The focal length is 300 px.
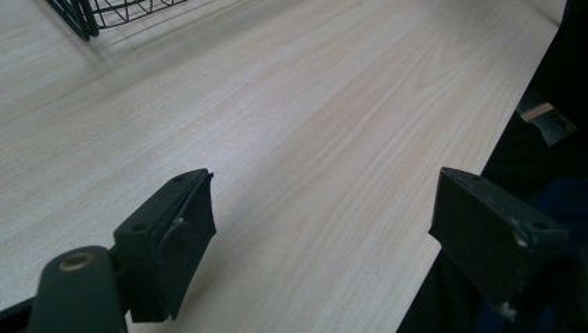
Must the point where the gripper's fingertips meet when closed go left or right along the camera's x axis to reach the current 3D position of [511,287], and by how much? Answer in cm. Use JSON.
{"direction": "right", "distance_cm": 4.0}

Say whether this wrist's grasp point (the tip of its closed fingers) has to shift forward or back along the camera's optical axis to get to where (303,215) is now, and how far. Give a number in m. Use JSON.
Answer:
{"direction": "forward", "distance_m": 0.041}

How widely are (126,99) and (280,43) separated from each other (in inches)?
3.85

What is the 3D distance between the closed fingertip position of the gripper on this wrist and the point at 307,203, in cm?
4.6

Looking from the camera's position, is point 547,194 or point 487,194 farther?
point 547,194

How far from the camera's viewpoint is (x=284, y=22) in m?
0.201

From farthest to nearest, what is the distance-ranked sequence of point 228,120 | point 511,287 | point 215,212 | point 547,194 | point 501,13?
1. point 501,13
2. point 547,194
3. point 228,120
4. point 215,212
5. point 511,287

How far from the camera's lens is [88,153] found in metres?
0.132

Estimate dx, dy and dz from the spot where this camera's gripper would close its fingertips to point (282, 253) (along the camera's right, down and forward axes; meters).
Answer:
(-0.015, 0.034, 0.030)

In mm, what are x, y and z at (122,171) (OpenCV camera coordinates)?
(-77, 2, 134)

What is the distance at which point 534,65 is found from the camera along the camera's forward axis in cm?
28.8

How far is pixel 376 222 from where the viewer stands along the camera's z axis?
0.548 feet

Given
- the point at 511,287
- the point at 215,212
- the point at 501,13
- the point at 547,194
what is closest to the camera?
the point at 511,287

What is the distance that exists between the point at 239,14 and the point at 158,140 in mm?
101

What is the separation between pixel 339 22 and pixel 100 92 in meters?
0.162

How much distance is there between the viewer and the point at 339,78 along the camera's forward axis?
0.649 feet

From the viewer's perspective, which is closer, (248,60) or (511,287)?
(511,287)

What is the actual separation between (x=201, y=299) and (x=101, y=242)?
4.7 cm

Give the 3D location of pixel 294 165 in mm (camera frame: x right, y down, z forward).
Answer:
(0, -1, 163)

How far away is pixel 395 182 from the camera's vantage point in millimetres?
181

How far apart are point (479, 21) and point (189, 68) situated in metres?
0.276

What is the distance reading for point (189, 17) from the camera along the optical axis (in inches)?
6.97

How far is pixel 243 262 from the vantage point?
136 millimetres

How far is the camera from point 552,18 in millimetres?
341

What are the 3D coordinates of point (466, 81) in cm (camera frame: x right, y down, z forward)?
(14.0, -6.9, 24.3)

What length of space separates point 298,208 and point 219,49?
10.3 cm

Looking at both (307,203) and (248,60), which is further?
(248,60)
